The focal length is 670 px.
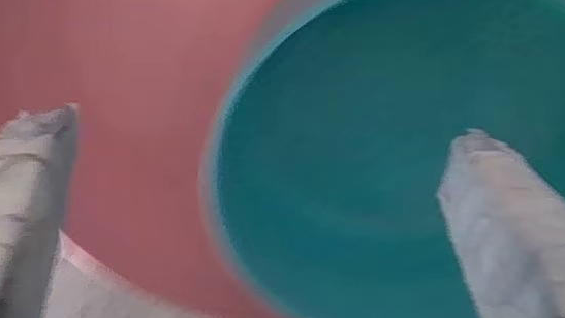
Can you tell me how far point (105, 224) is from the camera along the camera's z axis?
0.720 feet

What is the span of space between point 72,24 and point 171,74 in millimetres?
37

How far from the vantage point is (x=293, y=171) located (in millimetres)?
225

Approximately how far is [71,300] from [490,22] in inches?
7.48

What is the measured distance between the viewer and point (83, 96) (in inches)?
8.38

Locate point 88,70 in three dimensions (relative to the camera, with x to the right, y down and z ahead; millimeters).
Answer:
(-62, -29, 211)

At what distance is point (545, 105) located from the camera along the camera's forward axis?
21.7 cm

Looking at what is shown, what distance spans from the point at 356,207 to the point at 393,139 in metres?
0.025

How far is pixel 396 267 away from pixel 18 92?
5.18 inches

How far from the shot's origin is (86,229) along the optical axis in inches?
8.48

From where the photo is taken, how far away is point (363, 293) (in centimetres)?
21.1

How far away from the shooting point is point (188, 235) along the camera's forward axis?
23.4 centimetres

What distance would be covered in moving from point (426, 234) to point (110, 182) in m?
0.107

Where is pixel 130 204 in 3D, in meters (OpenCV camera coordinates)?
(-0.052, 0.016, 0.225)

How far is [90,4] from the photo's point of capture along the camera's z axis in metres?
0.205

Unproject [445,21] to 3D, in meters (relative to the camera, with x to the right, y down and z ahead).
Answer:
(0.052, -0.044, 0.220)

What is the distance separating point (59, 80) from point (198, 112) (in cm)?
4.9

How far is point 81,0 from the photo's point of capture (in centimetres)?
20.2
